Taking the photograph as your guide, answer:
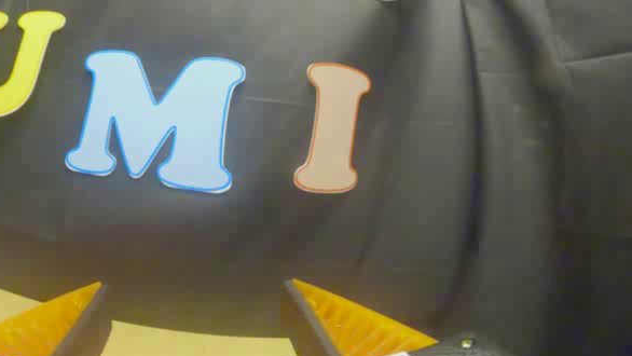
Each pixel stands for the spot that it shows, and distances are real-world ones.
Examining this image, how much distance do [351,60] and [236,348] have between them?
736 mm

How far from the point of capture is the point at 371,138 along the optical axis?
758 mm

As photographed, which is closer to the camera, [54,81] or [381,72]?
[54,81]

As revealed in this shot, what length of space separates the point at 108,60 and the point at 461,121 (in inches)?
33.08

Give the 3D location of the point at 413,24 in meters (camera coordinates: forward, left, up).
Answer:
(0.795, -0.285, 0.424)

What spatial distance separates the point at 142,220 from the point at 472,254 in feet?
2.556

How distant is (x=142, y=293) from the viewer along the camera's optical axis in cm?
60.4

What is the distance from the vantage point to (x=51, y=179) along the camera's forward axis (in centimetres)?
54.0

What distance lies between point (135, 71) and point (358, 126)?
500 millimetres

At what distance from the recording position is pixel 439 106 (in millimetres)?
788

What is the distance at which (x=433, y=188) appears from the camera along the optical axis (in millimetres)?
784

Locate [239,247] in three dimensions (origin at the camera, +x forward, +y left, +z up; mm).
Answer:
(673, 145, -161)

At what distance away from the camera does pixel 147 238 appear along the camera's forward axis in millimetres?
609

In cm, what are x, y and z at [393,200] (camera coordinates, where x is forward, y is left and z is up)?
(76.2, -17.6, -5.8)

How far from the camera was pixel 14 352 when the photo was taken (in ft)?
0.194

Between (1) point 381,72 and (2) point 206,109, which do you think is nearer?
(2) point 206,109

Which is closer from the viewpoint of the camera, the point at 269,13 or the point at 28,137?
the point at 28,137

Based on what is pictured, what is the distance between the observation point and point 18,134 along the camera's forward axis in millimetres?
510

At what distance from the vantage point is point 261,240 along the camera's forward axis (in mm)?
687

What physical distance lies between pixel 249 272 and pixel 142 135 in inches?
15.24

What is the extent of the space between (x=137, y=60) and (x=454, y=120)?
2.472 ft
